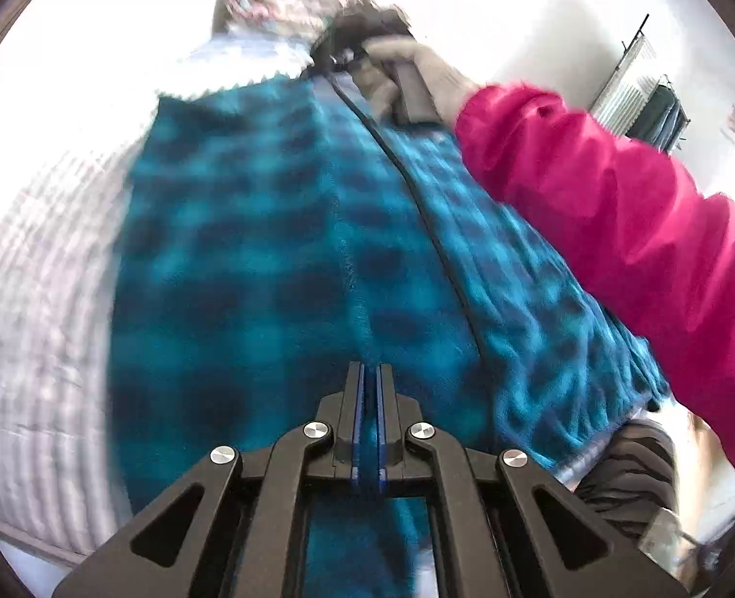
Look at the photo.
which one is more distant the point at 357,269 or the point at 587,105
Reply in plain English.
=> As for the point at 357,269 and the point at 587,105, the farther away is the point at 587,105.
which one is more distant the point at 257,110 or the point at 376,309
Reply in plain English.
=> As for the point at 257,110 and the point at 376,309, the farther away is the point at 257,110.
which one is more distant the point at 201,274 or the point at 409,466
Reply in plain English.
=> As for the point at 201,274 and the point at 409,466, the farther away is the point at 201,274.
What's the camera's distance to the point at 296,465? Reply in plain English.
=> The range from the camera to the point at 296,465 is 6.3 centimeters.
Length of the straight line joining the point at 357,269 and the point at 376,309? Reply in plain English.
=> The Euclidean distance from the point at 357,269 to the point at 376,309 measures 3.0 centimeters.
